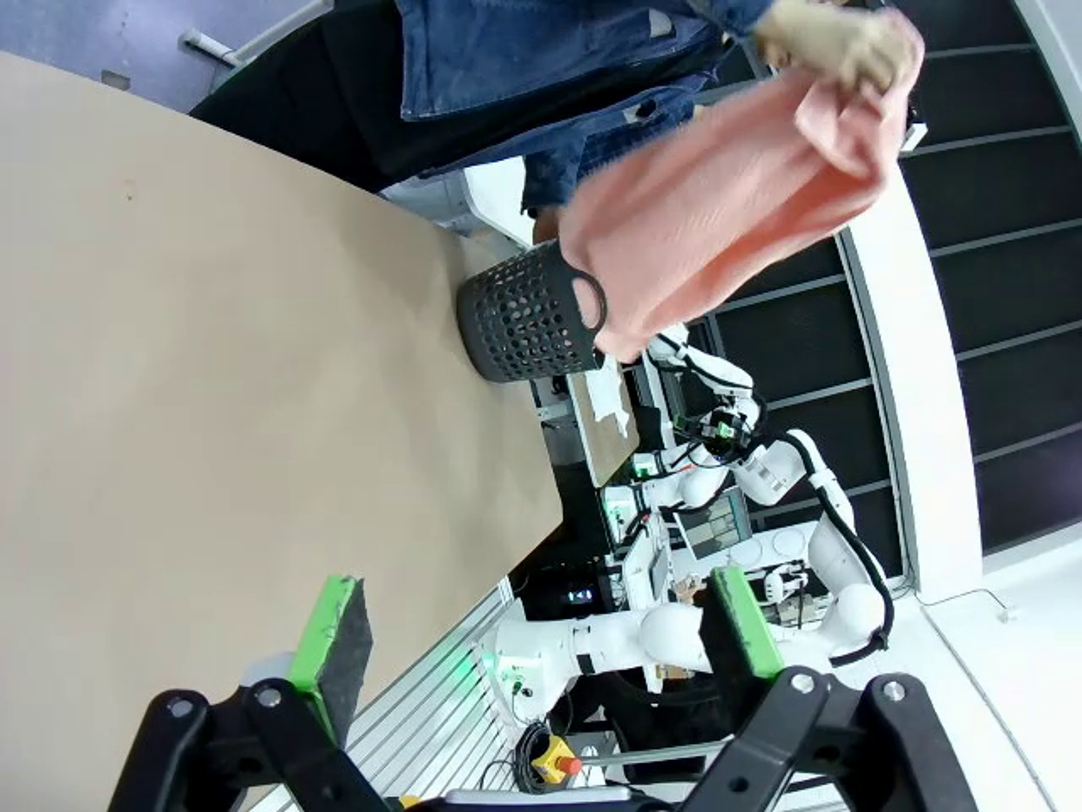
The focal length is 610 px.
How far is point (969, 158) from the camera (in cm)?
323.4
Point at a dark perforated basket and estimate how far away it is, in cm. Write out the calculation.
Position in the image: (524, 330)
Edge pixels: (522, 255), (542, 376)
Size in pixels = √((542 − 522)² + (376 − 255)²) = 123 px
True size ≈ 20.1 cm
Distance = focal length × true size ÷ size in pixels = 610 × 20.1 ÷ 123 = 99.7 cm
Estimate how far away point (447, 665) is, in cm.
95.9
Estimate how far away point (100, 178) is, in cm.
36.8
